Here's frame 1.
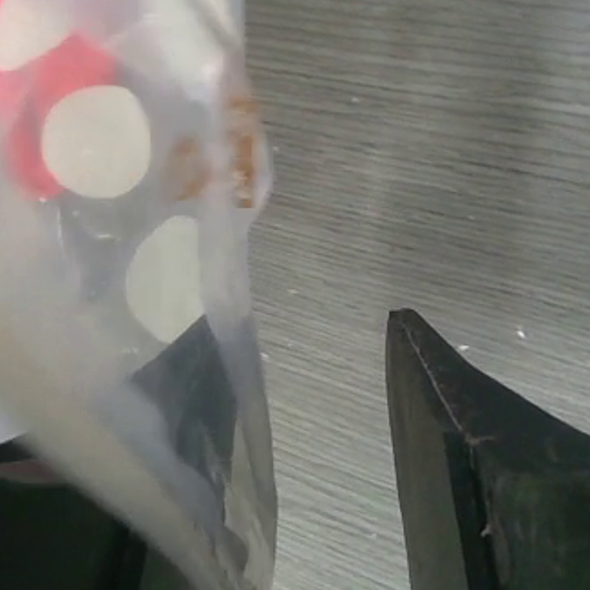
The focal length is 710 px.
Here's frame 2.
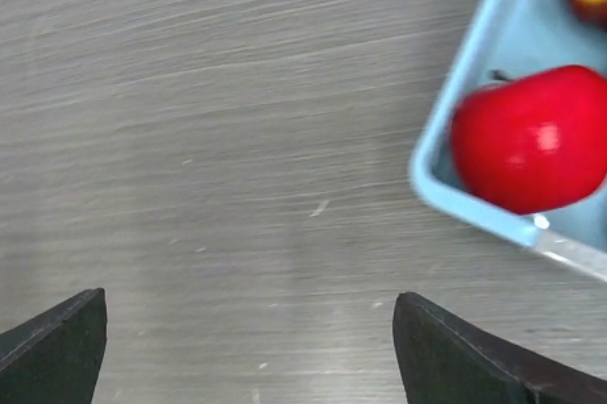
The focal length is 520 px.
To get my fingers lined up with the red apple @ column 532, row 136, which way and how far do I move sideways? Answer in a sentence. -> Taken left-right from the claw, the red apple @ column 532, row 136 is located 5.3 inches right.
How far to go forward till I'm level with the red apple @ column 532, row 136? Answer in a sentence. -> The forward distance from the fingertips along the gripper's axis to the red apple @ column 532, row 136 is 4.4 inches.
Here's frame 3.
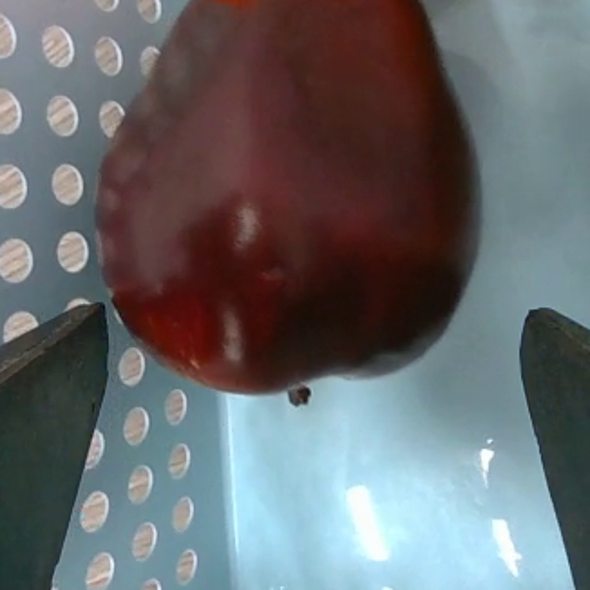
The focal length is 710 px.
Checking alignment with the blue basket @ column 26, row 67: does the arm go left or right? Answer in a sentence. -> With respect to the fingers, the blue basket @ column 26, row 67 is located on the left.
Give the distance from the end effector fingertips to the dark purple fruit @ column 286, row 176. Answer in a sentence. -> The Euclidean distance from the gripper fingertips to the dark purple fruit @ column 286, row 176 is 1.7 inches.
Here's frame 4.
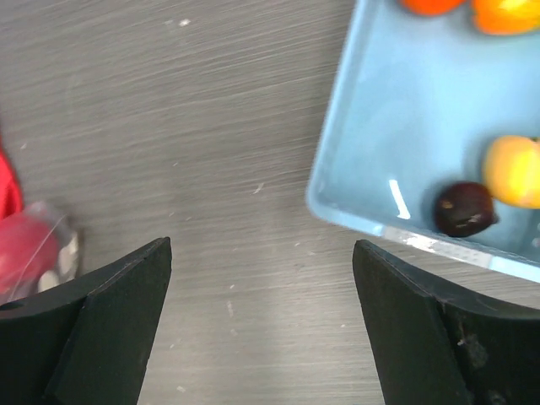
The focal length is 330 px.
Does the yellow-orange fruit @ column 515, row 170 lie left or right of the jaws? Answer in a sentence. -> In this image, the yellow-orange fruit @ column 515, row 170 sits on the gripper's right.
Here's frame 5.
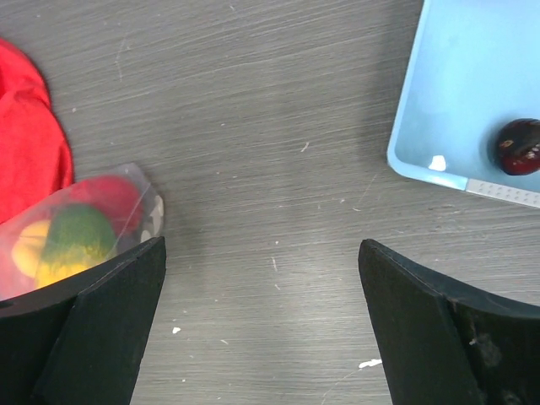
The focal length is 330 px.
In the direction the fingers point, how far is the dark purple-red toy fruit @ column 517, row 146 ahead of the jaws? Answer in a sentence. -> The forward distance from the fingertips along the gripper's axis to the dark purple-red toy fruit @ column 517, row 146 is 5.6 inches.
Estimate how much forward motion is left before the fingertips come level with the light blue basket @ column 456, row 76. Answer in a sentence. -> The approach-axis offset between the TCP and the light blue basket @ column 456, row 76 is 9.1 inches.
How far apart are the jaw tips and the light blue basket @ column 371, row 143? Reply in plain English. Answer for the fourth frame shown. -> Distance from the fingertips to the light blue basket @ column 371, row 143: 9.0 inches.
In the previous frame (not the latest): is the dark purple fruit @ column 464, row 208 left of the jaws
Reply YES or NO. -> NO.
